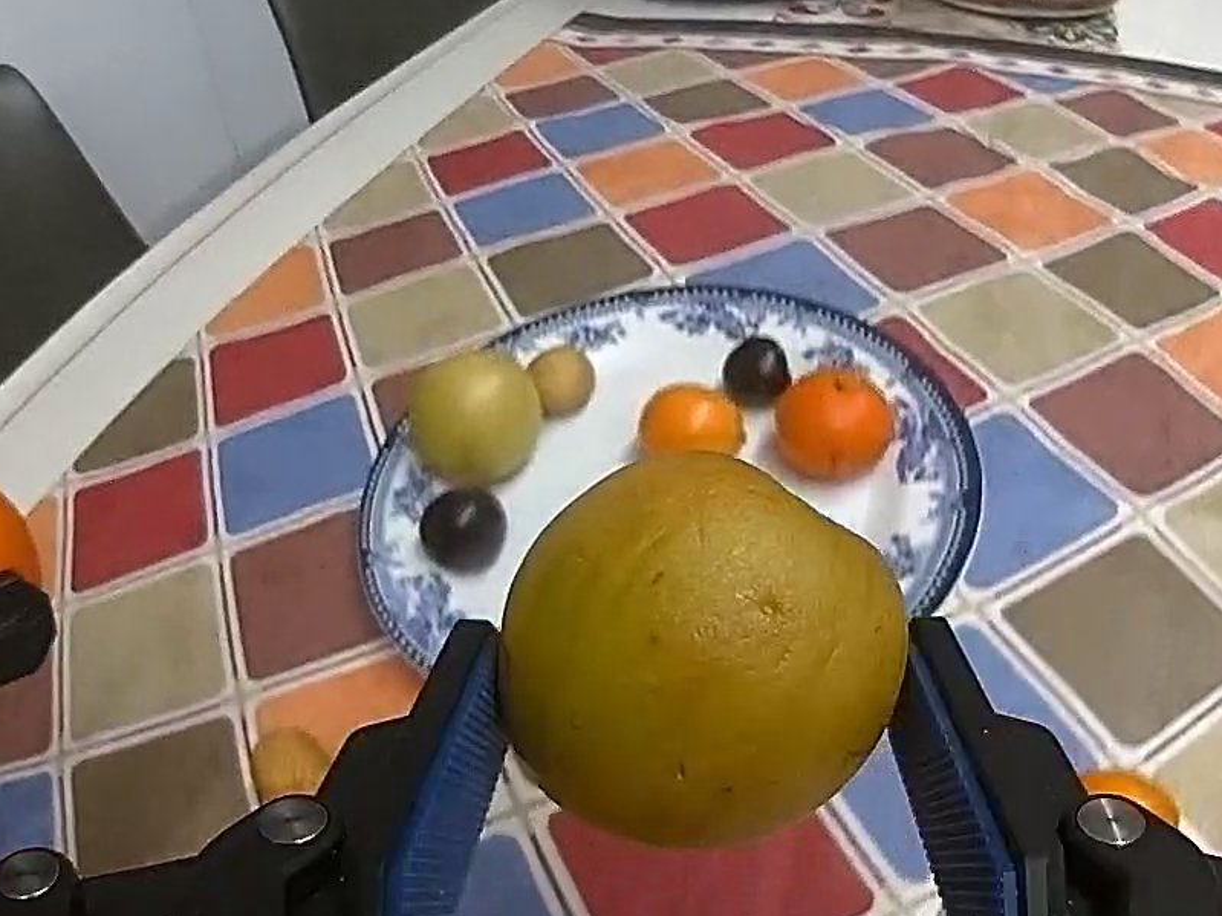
What would you say the width of the yellow-green fruit at pixel x=705, y=647 is? Roughly is fine.
~5 cm
What's the distance from my viewpoint to the plate at pixel x=918, y=503? Roughly is fine.
~31 cm
The yellow-green fruit at pixel x=705, y=647 from the plate at pixel x=918, y=503, distance? Roughly is fine.
~23 cm
